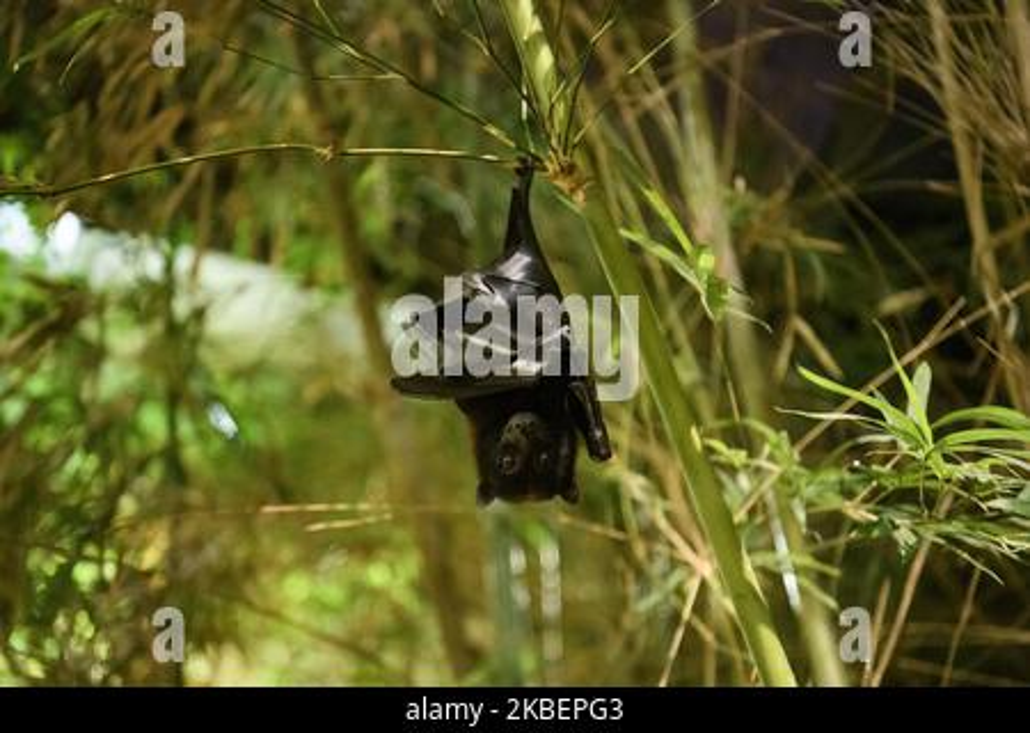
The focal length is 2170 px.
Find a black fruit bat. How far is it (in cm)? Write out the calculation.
Location: (529, 390)
Edges: (520, 168), (534, 498)
Apparent size = sqrt((534 - 520)^2 + (498 - 168)^2) = 330 px
True size ≈ 24.0 cm
Depth = focal length * true size / apparent size = 2170 * 24.0 / 330 = 157.8 cm
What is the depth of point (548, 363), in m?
1.552
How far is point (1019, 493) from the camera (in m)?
1.612
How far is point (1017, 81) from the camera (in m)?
1.860
